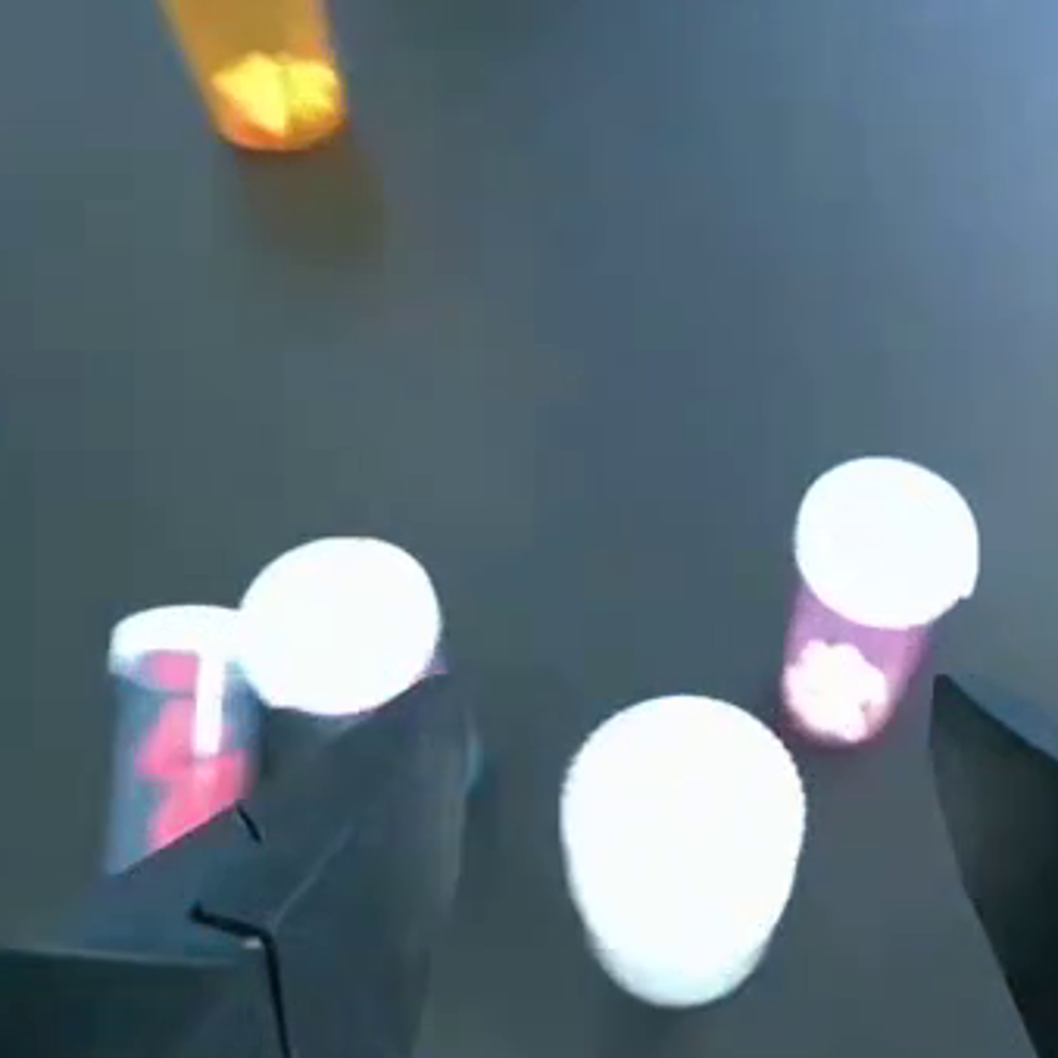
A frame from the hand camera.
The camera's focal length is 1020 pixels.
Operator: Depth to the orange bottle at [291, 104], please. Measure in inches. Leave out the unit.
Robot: 11.7
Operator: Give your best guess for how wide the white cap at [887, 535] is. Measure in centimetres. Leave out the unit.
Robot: 2.6
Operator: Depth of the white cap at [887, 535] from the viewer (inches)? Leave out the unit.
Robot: 5.9
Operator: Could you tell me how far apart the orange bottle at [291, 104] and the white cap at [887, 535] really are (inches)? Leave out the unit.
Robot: 9.4
